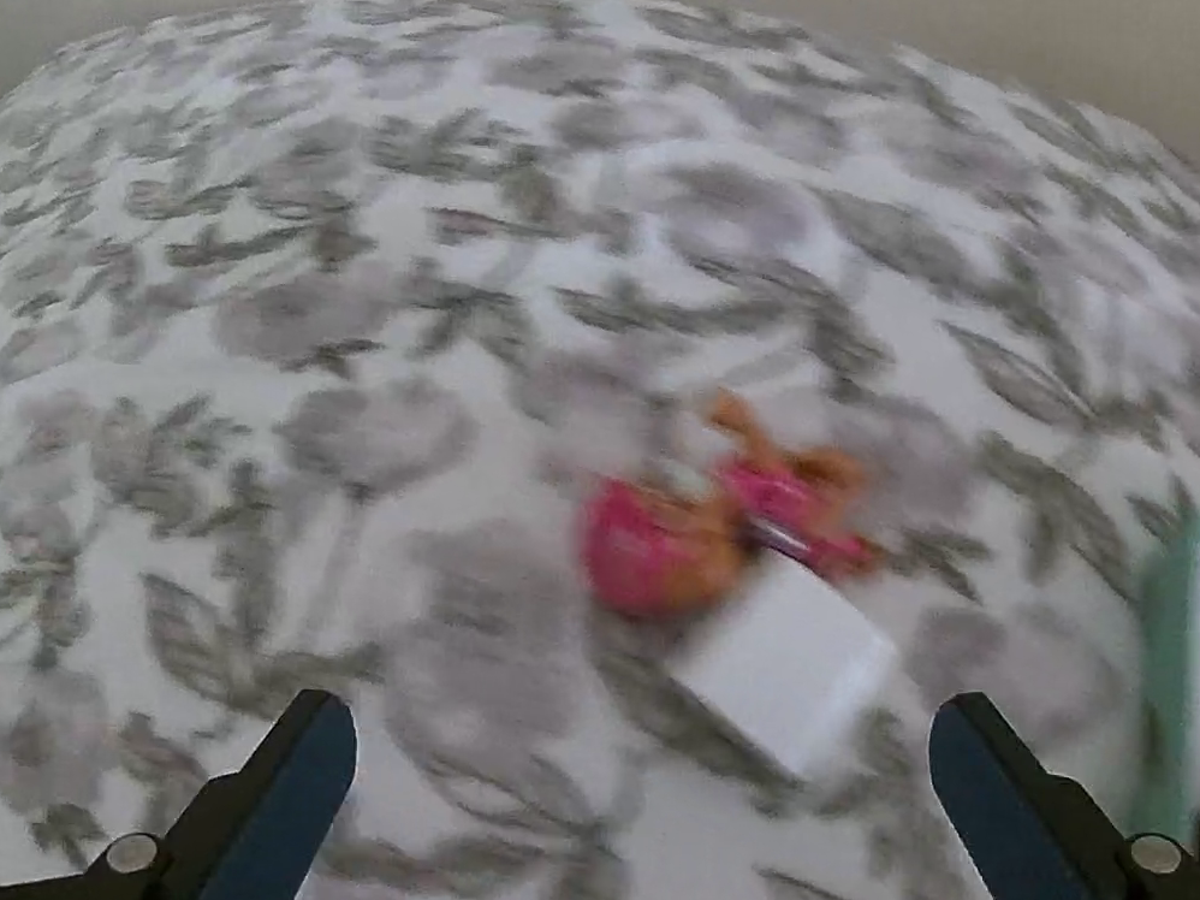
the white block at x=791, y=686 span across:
43 mm
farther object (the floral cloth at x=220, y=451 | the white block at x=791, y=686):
the floral cloth
